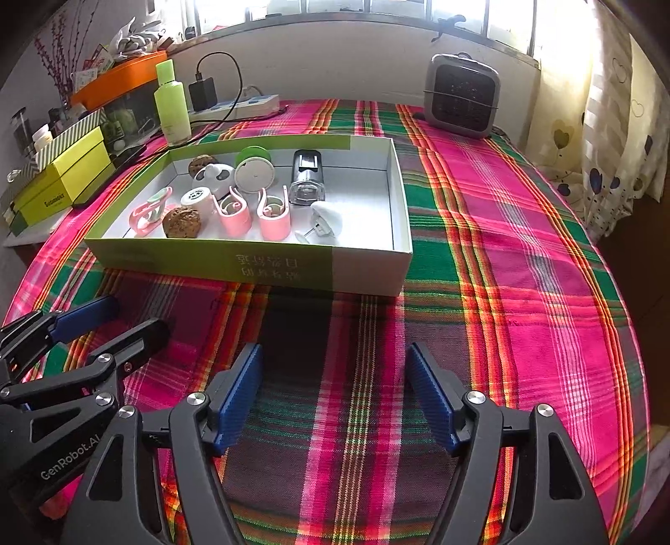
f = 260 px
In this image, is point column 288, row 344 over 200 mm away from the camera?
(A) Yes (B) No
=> (B) No
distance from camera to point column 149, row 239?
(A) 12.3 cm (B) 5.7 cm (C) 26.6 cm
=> (A) 12.3 cm
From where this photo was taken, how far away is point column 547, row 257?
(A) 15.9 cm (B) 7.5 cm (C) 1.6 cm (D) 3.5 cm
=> (A) 15.9 cm
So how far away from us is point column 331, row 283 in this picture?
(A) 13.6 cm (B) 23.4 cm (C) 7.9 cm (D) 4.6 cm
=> (A) 13.6 cm
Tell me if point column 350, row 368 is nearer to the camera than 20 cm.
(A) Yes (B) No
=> (A) Yes
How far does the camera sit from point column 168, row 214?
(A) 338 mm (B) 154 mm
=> (B) 154 mm
